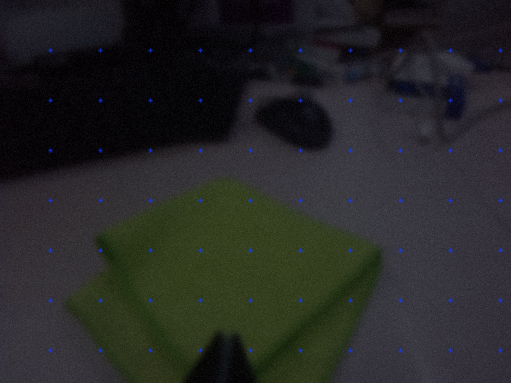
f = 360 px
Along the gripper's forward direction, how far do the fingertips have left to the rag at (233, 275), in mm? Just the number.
123
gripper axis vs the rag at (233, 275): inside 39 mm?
Nope
